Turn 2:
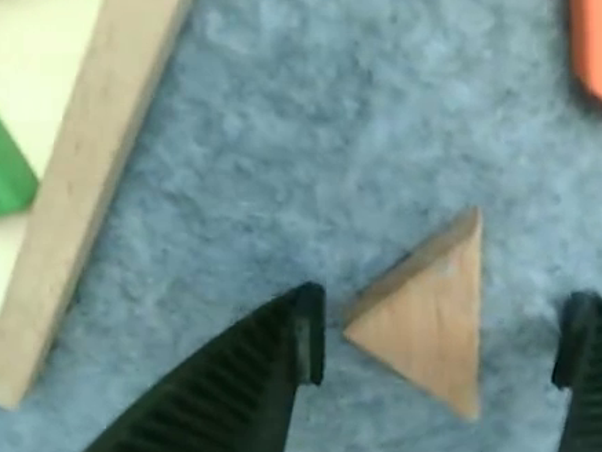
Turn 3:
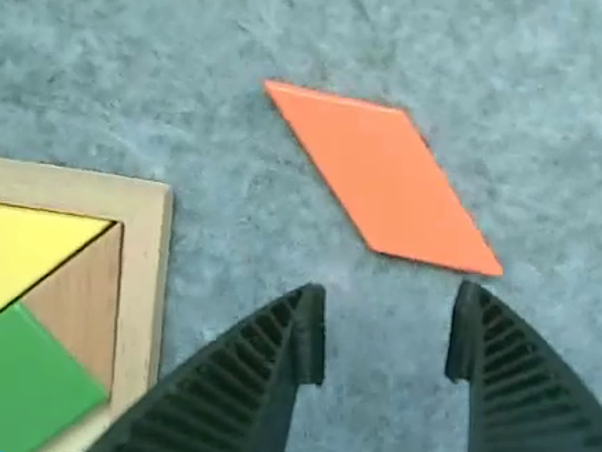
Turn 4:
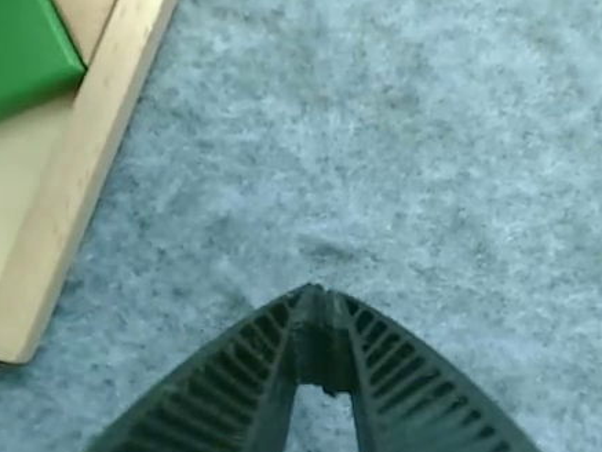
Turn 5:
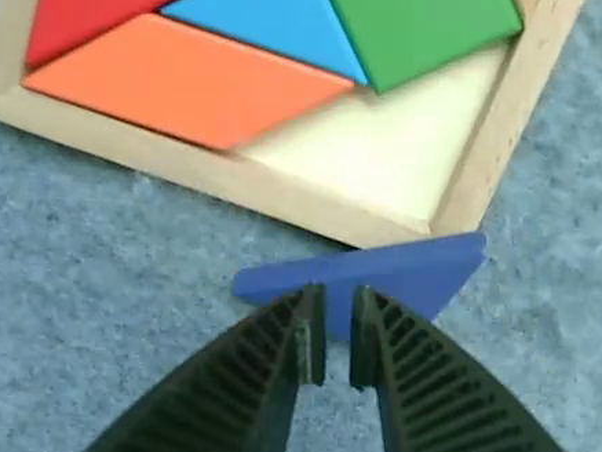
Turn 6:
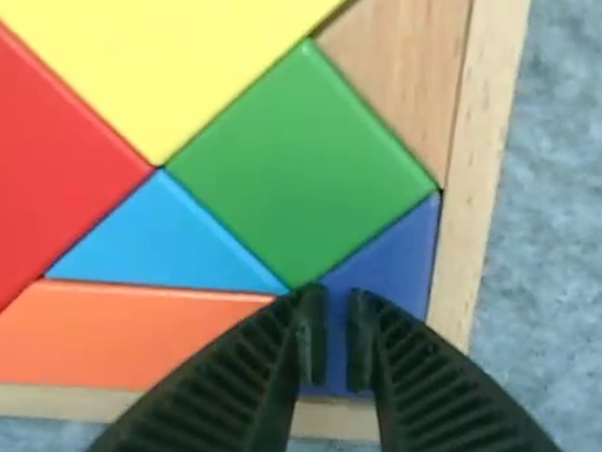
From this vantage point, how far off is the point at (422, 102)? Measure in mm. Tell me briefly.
104 mm.
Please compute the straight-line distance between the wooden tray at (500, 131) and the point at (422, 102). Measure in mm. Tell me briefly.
Around 15 mm, point to point.
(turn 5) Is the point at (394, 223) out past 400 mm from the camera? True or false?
False
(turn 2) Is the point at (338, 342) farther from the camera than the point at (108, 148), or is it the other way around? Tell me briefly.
The point at (338, 342), it's more distant.
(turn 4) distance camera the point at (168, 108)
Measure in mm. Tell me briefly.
146 mm from the camera.
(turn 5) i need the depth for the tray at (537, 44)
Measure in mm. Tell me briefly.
Estimated at 130 mm.
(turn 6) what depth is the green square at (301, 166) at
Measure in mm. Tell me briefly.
Estimated at 112 mm.
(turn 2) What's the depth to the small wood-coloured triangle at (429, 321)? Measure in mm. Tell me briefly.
I'd estimate 106 mm.
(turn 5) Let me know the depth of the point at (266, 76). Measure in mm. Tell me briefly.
139 mm.
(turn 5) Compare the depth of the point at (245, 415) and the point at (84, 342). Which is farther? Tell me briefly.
The point at (84, 342), I'd say.
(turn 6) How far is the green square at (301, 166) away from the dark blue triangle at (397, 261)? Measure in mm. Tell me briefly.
My estimate is 27 mm.
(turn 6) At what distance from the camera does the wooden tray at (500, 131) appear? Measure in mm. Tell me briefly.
It's 105 mm away.
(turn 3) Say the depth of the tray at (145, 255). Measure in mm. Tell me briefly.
Somewhere near 166 mm.
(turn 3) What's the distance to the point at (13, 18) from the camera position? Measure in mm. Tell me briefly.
161 mm from the camera.
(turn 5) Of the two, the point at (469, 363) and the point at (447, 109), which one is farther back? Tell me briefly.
The point at (447, 109) is deeper.
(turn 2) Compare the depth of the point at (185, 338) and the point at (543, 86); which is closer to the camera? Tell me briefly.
The point at (543, 86) is nearer the lens.
